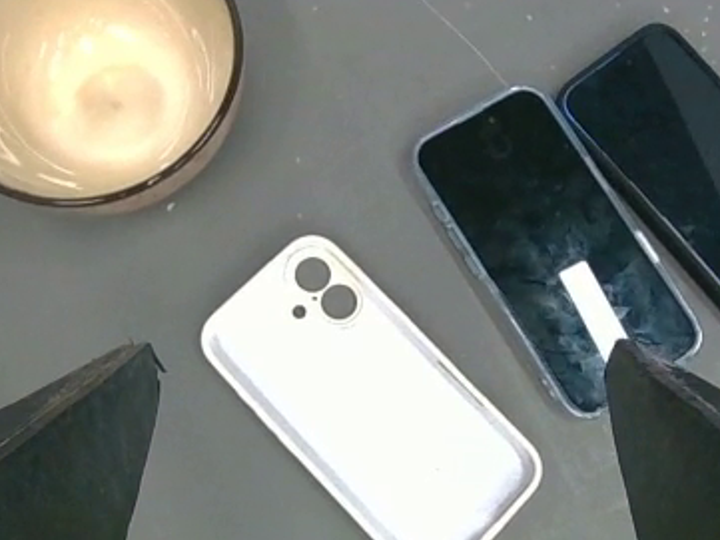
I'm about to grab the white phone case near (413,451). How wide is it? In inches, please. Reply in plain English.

It measures about 3.0 inches.

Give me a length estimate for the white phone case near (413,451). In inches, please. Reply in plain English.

Estimated 6.1 inches.

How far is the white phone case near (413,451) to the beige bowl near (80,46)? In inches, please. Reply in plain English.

Roughly 9.3 inches.

